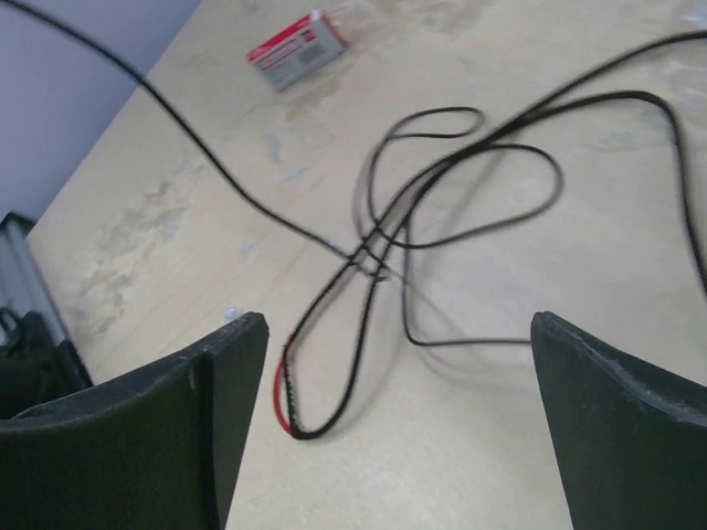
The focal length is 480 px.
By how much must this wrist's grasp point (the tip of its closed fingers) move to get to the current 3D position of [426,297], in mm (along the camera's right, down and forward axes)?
(31, 2, 143)

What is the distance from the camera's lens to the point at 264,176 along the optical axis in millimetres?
417

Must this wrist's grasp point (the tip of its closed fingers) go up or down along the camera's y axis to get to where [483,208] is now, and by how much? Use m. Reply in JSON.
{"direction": "up", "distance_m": 0.053}

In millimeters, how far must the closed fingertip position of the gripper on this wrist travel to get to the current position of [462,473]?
138

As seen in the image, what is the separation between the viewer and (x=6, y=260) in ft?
2.021

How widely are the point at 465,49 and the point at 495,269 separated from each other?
178mm

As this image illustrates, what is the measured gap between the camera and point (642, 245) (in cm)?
23.4

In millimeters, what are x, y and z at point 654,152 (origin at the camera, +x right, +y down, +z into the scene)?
(165, -62, 247)

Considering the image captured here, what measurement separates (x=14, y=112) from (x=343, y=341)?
0.525 metres

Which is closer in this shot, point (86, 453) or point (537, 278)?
point (86, 453)

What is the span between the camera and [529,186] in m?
0.281

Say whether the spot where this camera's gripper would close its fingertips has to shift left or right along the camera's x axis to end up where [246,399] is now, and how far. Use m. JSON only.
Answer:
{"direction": "left", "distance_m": 0.043}

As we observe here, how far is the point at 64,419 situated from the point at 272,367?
0.269m

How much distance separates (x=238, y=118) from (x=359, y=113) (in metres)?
0.145

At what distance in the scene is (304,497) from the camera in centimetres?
28.9

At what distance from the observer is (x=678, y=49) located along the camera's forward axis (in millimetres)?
260

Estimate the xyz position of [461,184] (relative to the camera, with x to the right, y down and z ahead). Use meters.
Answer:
(0.070, -0.052, 0.308)

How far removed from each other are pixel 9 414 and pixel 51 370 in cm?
4.9

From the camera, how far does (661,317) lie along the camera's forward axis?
8.57 inches

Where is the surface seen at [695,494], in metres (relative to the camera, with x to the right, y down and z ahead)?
(0.048, 0.032, 0.061)

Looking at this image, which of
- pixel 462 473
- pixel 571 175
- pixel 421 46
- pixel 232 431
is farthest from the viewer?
pixel 421 46

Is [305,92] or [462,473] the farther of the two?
[305,92]

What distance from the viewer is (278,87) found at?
44.5 cm

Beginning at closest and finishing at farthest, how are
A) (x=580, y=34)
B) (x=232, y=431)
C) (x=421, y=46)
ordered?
1. (x=232, y=431)
2. (x=580, y=34)
3. (x=421, y=46)

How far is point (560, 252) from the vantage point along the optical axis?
10.09 inches

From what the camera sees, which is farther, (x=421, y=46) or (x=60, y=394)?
(x=60, y=394)

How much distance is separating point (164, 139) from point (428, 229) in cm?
34.8
